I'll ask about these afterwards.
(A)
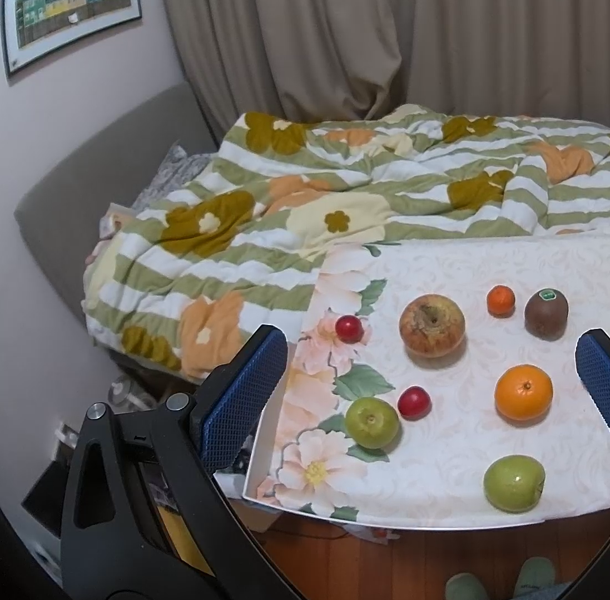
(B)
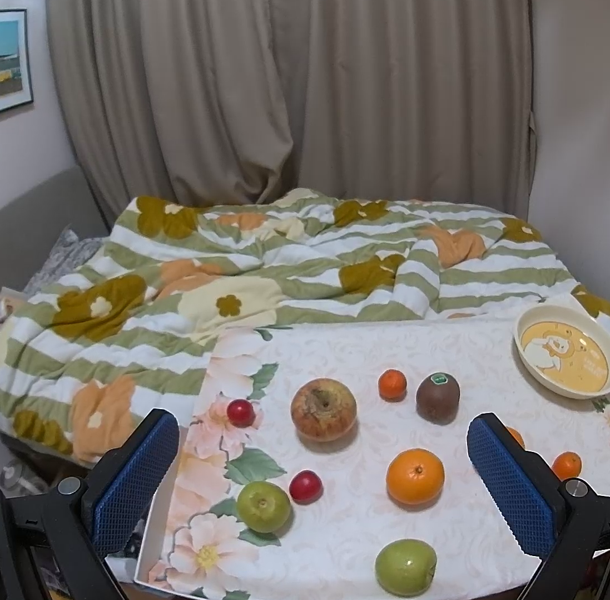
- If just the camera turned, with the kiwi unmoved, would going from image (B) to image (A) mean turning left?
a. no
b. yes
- b.
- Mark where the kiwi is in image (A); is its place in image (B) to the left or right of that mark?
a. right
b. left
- b.
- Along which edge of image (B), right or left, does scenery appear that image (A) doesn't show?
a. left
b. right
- b.
